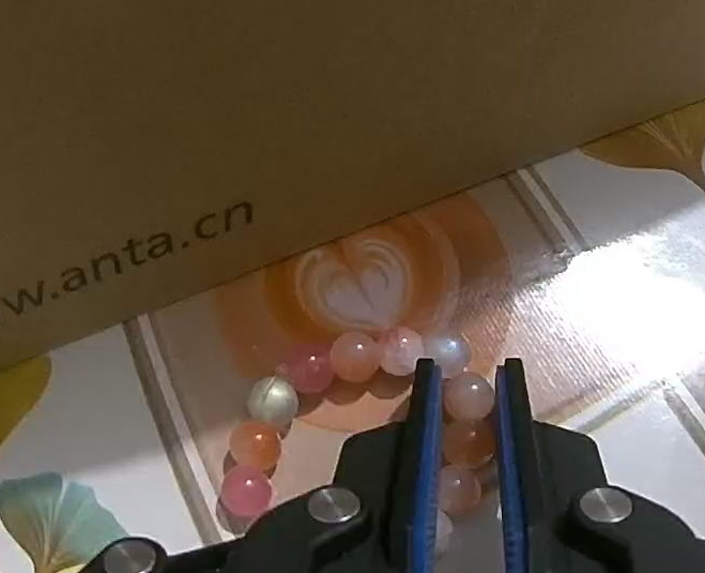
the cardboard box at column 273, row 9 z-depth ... 92 mm
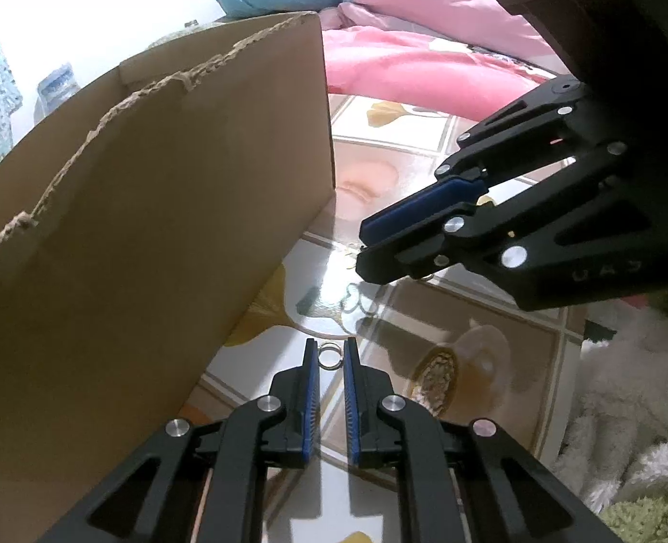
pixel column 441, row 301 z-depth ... 142 mm
